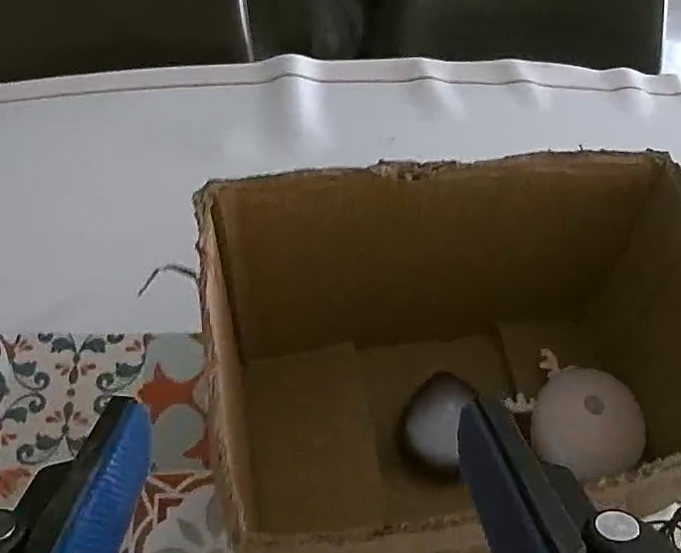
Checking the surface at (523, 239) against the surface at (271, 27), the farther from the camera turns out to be the surface at (271, 27).
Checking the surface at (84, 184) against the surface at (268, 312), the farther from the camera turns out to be the surface at (84, 184).
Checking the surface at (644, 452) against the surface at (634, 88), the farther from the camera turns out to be the surface at (634, 88).
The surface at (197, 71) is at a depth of 54 cm.
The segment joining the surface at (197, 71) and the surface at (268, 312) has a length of 33 cm.
